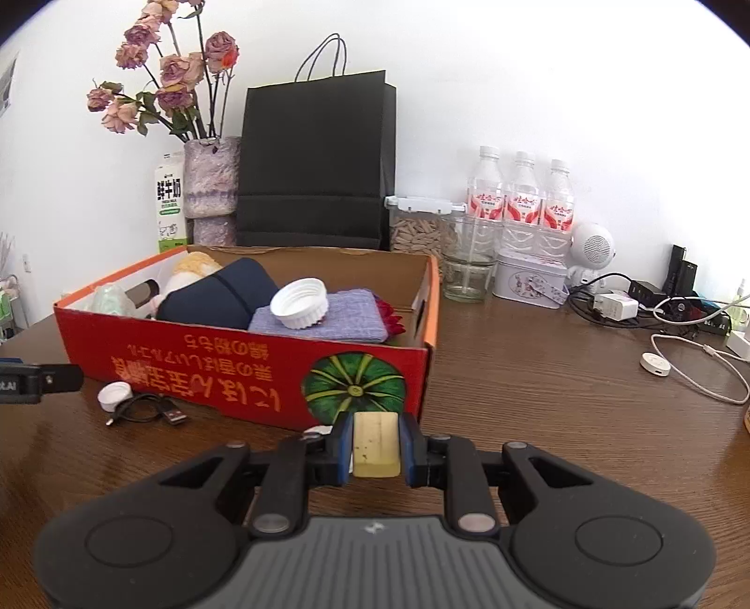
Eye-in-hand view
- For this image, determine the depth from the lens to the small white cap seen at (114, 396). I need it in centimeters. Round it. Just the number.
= 21
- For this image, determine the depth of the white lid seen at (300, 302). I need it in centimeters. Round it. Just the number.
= 24
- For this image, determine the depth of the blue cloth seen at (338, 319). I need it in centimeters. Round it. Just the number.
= 26
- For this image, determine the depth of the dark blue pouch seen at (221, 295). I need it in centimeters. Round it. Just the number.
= 26
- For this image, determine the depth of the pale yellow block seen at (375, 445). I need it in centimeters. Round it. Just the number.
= 12
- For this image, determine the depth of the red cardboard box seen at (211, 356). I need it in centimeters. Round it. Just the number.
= 20
